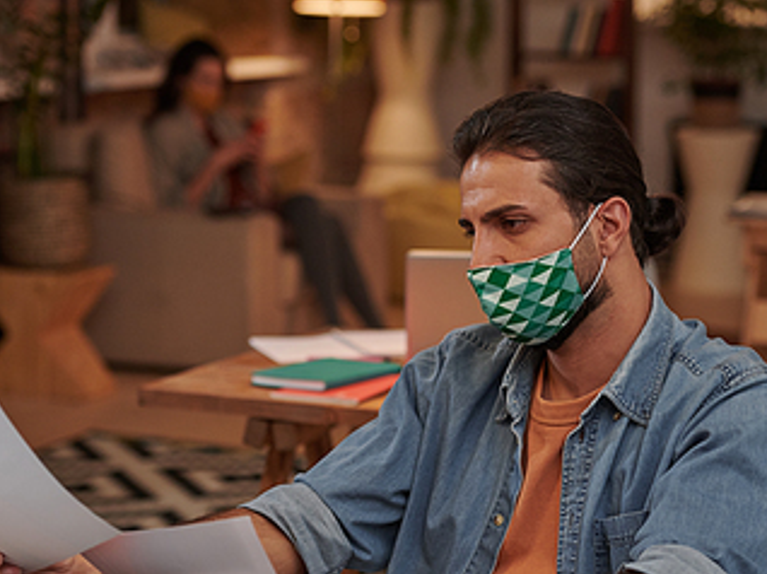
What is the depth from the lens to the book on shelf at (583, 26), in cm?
736.7
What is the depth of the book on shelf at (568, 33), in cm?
742.6
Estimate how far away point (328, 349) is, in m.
2.766
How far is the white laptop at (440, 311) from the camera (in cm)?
240.0
